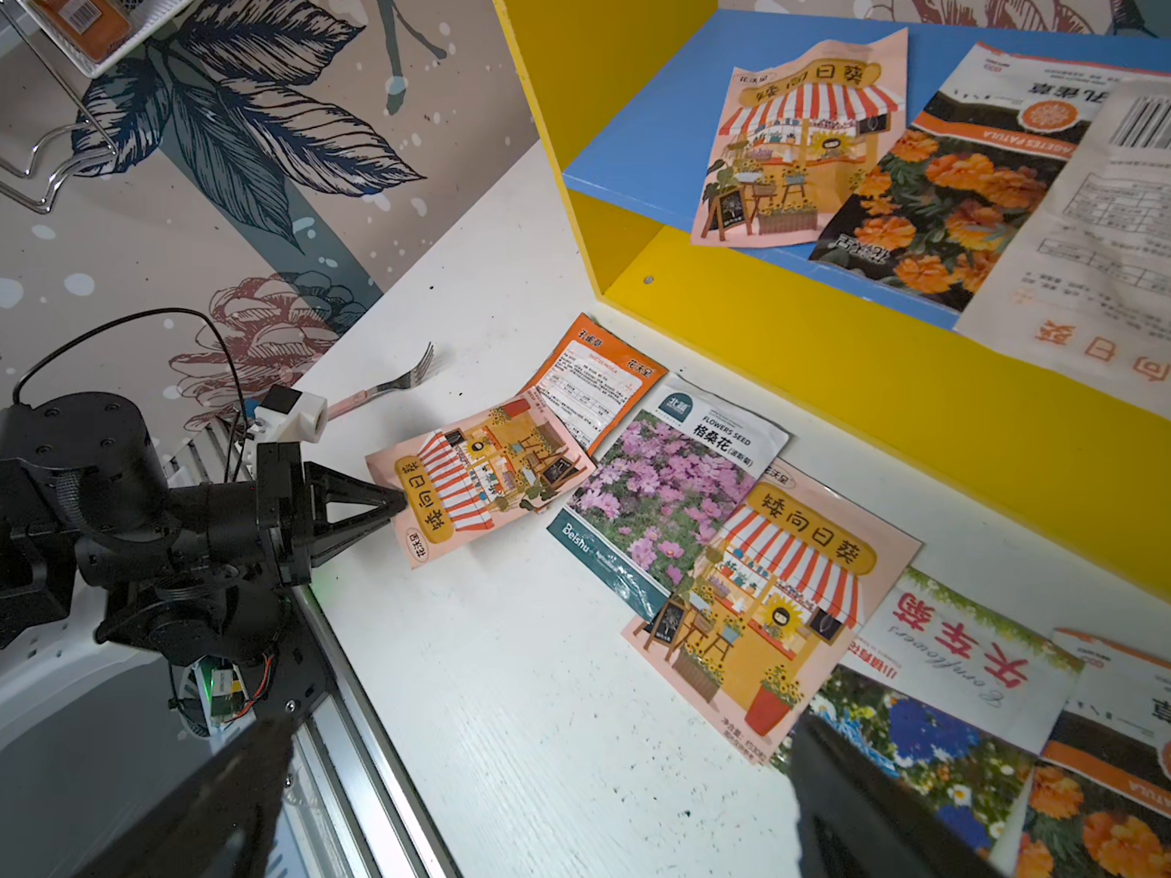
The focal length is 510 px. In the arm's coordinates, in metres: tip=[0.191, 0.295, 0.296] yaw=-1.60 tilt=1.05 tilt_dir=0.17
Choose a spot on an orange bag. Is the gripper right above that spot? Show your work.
Orange bag: pixel (594, 376)
Going straight down, the gripper lands at: (680, 772)
Gap right in the image ≈ -0.036 m
Gap up in the image ≈ 0.300 m
Image right, in the arm's axes = (cos(yaw), sin(yaw)) = (cos(-1.60), sin(-1.60)) = (-0.029, -1.000)
Image up, in the arm's axes = (-sin(yaw), cos(yaw)) = (1.000, -0.029)
Move = gap right * image right + gap up * image up = -0.036 * (-0.029, -1.000) + 0.300 * (1.000, -0.029) = (0.301, 0.027) m
New position = tip + move = (0.191, 0.295) + (0.301, 0.027) = (0.492, 0.322) m
Distance to move = sqrt(0.301^2 + 0.027^2) = 0.302 m
Lined up (within 0.02 m)? 0.302 >= 0.02, so no
